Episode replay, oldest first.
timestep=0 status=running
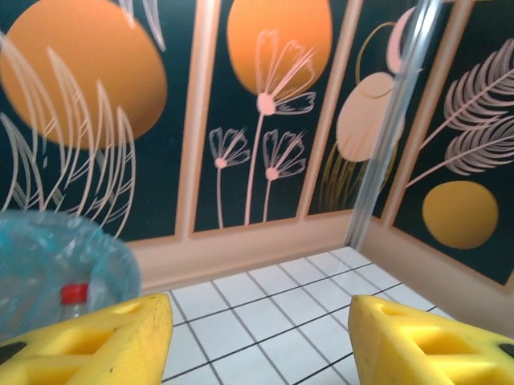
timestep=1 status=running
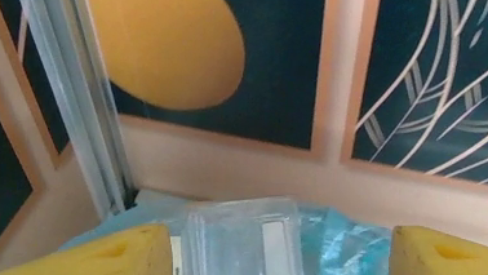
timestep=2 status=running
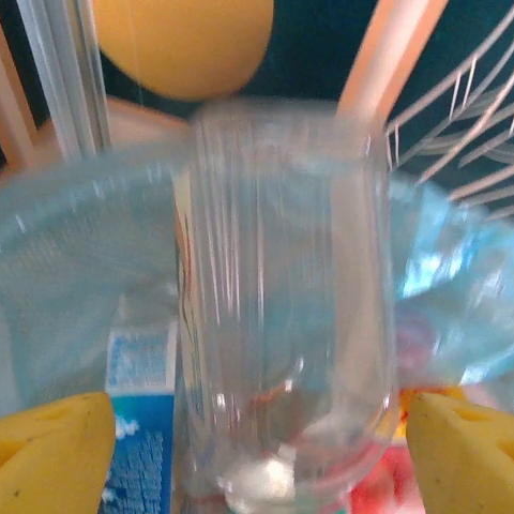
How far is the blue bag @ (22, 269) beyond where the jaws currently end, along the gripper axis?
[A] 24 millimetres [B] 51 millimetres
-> [B]
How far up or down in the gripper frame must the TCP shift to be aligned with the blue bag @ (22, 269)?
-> 9 millimetres up
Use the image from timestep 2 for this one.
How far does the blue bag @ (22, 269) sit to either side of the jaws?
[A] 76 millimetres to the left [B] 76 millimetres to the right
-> [A]
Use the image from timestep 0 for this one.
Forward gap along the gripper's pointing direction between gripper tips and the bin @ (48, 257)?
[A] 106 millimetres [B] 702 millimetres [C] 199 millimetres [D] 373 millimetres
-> [C]
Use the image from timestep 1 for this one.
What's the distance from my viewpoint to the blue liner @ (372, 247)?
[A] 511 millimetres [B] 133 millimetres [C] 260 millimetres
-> [C]
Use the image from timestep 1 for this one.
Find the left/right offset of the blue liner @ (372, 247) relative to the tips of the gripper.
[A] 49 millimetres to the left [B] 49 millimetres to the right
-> [B]
